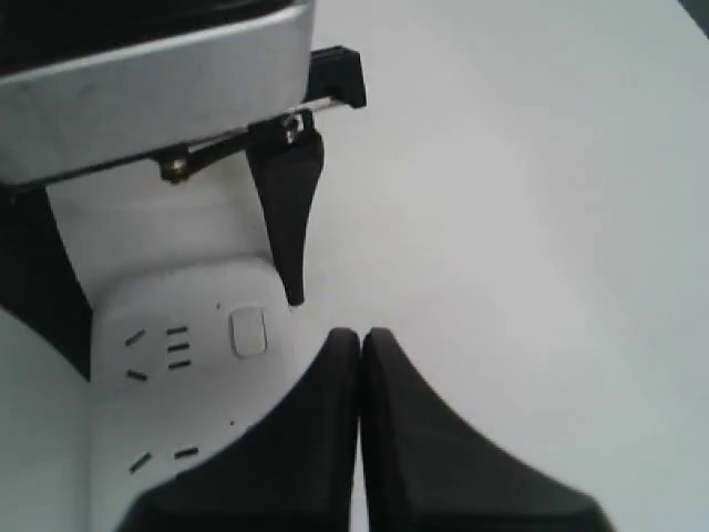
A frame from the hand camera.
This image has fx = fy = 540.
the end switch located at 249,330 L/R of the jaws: left
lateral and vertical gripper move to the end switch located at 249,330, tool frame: left by 40 millimeters, then down by 30 millimeters
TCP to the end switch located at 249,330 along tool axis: 81 millimeters
